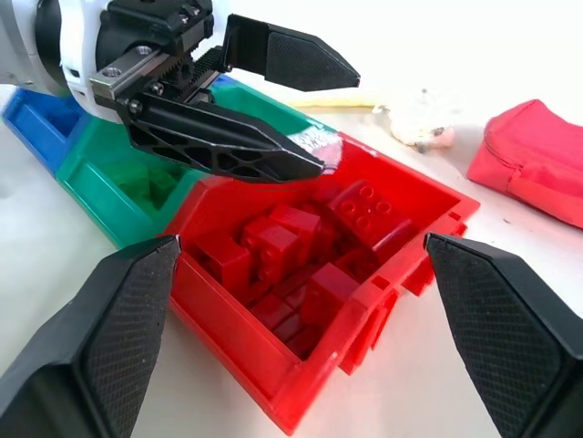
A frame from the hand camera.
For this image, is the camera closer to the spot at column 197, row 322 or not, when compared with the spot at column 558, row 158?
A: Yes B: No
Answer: A
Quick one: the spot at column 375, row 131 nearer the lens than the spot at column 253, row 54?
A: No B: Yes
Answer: A
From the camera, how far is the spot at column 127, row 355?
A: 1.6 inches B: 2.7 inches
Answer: B
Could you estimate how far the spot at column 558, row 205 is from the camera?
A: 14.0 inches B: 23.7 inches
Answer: A
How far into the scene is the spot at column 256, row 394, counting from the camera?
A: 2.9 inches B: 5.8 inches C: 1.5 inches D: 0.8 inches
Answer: B
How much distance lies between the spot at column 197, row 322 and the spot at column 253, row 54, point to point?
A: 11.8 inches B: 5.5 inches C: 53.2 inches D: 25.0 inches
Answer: B
